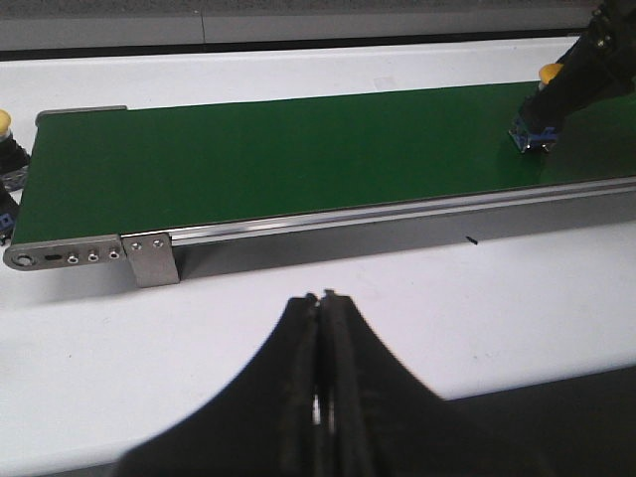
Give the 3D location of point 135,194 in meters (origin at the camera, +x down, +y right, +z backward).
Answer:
(-0.018, -0.146, -0.391)

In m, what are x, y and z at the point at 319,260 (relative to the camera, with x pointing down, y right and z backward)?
(0.041, 0.001, -0.447)

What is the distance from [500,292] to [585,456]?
13.8cm

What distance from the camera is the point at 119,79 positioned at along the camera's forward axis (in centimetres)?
59.6

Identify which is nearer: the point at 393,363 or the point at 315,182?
the point at 393,363

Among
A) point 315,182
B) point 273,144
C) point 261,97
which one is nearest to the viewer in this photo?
point 315,182

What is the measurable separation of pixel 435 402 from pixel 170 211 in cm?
33.9

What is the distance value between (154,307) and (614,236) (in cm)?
44.4

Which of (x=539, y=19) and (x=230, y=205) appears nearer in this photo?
(x=230, y=205)

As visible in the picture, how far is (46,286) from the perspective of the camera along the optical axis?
1.345ft

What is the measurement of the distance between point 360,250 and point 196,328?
0.531ft

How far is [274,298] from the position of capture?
1.374 ft

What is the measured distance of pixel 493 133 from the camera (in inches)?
18.52

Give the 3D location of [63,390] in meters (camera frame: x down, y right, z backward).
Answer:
(0.126, -0.186, -0.357)

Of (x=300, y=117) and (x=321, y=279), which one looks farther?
(x=300, y=117)

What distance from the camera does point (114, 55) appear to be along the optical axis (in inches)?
24.72

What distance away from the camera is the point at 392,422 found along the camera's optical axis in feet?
0.223

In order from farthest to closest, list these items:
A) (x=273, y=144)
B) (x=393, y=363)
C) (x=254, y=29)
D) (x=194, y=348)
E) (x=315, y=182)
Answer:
(x=254, y=29), (x=273, y=144), (x=315, y=182), (x=194, y=348), (x=393, y=363)

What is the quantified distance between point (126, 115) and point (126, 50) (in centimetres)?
22.7

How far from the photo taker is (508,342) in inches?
16.04

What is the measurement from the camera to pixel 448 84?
64.2 centimetres

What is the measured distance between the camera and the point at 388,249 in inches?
18.10

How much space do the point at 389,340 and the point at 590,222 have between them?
26.1 cm
